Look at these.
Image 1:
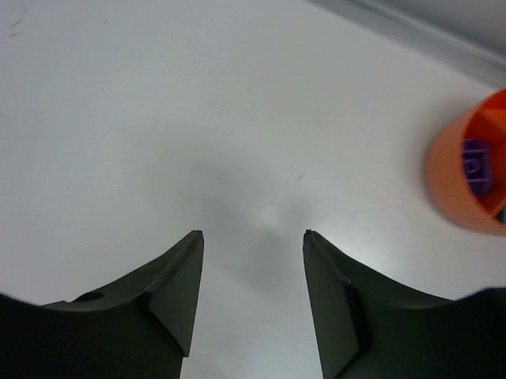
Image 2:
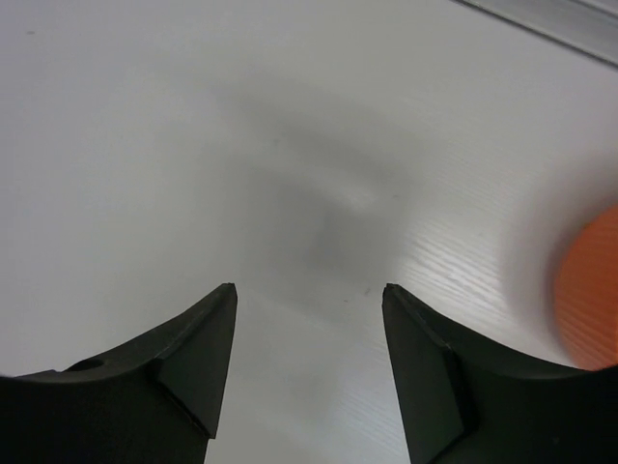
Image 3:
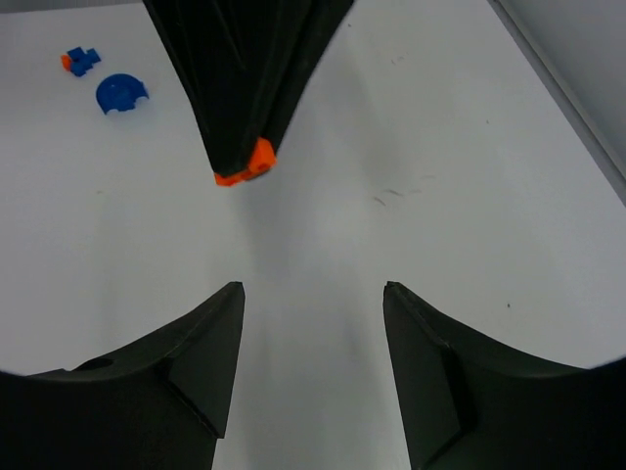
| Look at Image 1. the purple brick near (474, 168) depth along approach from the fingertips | 14 cm. |
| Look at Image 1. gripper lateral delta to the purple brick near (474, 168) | Right: 23 cm. |
